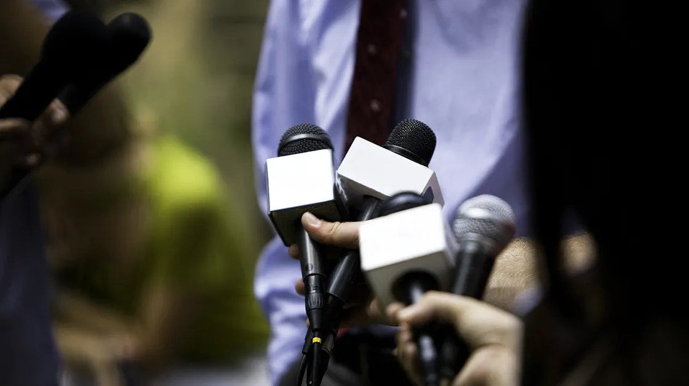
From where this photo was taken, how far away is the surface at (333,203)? 96.5 cm
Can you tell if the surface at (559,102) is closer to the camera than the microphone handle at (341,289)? yes
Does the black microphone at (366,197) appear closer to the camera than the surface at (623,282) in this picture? no
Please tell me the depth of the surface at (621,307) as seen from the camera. 73.7 cm
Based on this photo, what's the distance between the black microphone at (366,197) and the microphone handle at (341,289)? 9.7 cm
